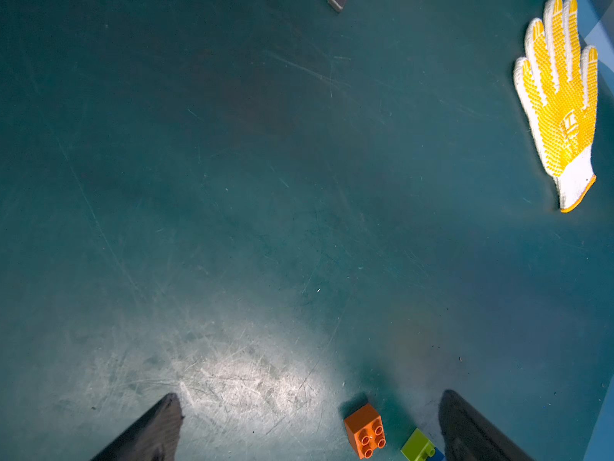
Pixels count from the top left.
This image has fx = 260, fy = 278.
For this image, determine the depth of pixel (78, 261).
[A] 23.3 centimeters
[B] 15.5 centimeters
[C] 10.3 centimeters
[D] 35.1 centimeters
B
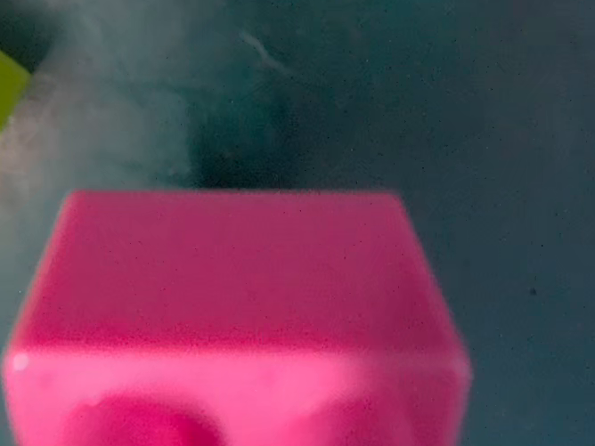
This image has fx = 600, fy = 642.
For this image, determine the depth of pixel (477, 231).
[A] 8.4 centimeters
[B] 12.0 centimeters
B
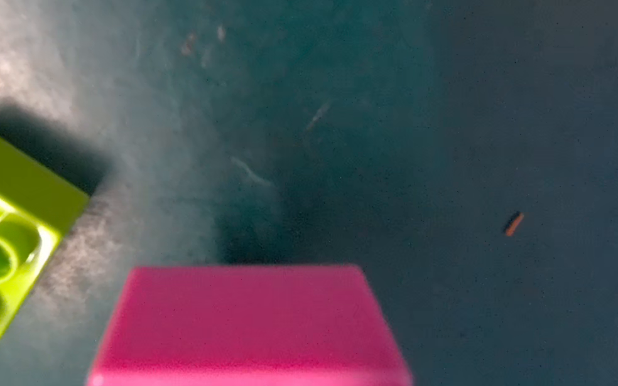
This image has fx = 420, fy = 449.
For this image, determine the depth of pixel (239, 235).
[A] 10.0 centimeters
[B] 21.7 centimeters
A
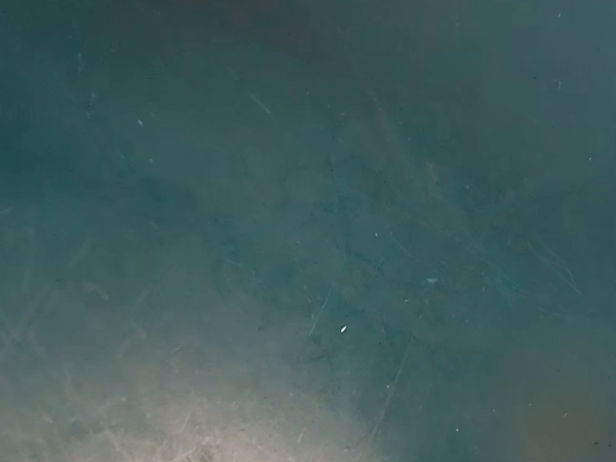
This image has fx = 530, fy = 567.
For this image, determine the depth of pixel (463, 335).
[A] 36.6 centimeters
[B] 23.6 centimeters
B
